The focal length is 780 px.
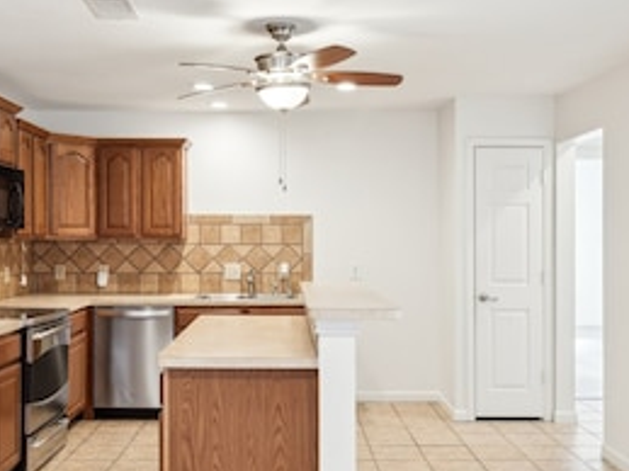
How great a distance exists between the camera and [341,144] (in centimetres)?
649

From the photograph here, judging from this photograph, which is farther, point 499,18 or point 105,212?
point 105,212

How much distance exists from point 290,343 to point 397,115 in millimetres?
3536

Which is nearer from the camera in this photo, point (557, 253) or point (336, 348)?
point (336, 348)

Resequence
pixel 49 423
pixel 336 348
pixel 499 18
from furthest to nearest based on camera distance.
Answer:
pixel 49 423
pixel 499 18
pixel 336 348

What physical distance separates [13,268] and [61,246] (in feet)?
1.84

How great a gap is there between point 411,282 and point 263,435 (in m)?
3.63

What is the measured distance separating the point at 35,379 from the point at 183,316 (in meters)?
1.62

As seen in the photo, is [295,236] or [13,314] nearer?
[13,314]

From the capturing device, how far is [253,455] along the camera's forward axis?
2997mm

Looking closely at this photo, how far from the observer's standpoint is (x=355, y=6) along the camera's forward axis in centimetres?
364

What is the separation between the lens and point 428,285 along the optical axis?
255 inches

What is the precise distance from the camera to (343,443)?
2946 mm

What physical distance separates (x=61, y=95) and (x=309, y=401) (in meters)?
3.64

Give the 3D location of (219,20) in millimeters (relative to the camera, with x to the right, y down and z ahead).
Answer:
(-469, -1030, 3794)

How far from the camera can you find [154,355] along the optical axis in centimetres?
572

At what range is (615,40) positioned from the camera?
4286 millimetres

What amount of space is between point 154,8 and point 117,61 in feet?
3.60

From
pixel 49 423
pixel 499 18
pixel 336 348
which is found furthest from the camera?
pixel 49 423

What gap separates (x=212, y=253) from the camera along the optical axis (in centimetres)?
643

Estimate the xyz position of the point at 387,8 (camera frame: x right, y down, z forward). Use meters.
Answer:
(0.32, -1.04, 3.69)

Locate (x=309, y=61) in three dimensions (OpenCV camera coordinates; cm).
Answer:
(-3, -80, 368)

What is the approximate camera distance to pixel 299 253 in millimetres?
6467
